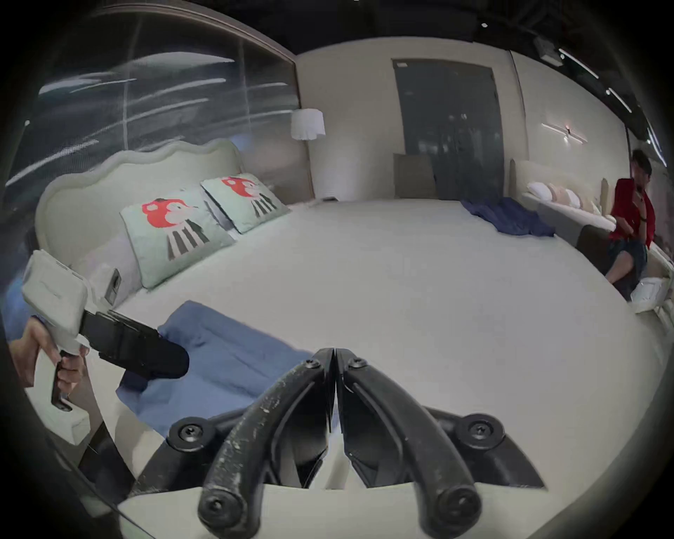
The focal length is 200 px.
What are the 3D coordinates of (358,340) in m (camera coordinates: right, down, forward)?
(0.030, 0.097, 0.265)

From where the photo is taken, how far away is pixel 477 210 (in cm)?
71.9

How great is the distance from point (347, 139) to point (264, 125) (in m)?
1.138

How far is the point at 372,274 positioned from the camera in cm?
41.4

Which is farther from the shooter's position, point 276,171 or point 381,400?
point 276,171

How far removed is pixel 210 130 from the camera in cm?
107.8

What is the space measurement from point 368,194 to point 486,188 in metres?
1.715

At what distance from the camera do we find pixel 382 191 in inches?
99.73

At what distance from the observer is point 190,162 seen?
933 millimetres

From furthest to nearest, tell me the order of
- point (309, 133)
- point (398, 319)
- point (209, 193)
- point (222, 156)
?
1. point (309, 133)
2. point (222, 156)
3. point (209, 193)
4. point (398, 319)

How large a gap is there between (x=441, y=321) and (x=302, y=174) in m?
2.648

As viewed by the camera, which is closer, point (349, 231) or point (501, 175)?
point (349, 231)

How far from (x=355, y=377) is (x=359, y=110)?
297.0 cm

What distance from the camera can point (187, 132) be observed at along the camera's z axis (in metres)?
0.891

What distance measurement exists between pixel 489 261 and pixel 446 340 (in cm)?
29.2

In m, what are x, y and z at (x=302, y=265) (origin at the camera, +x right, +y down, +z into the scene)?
(-0.086, -0.010, 0.491)

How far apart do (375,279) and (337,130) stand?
2700mm

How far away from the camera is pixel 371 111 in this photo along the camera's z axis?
2.058 meters

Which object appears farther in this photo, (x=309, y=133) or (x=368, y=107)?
(x=368, y=107)

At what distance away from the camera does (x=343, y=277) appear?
1.377ft

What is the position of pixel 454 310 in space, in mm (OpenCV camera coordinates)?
(189, 66, 282)

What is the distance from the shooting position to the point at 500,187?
2.009 meters

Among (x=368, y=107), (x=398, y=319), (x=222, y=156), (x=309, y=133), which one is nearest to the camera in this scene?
(x=398, y=319)
